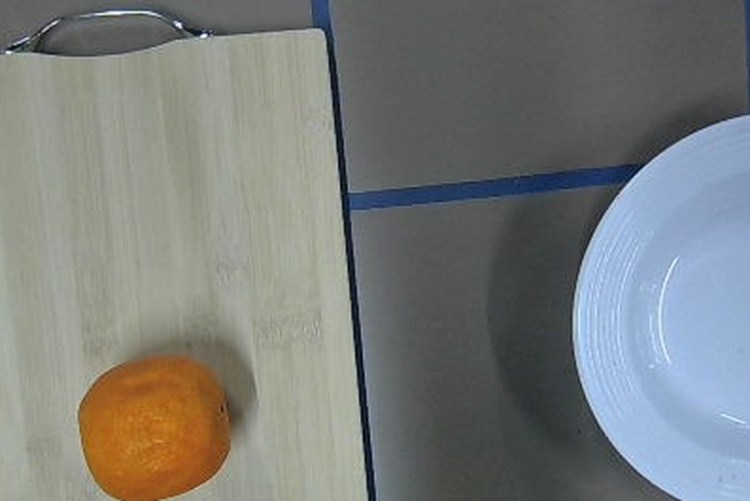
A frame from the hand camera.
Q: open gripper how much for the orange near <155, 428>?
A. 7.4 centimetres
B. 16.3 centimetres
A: A. 7.4 centimetres
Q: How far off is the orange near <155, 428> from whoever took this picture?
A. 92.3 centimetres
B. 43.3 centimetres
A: B. 43.3 centimetres
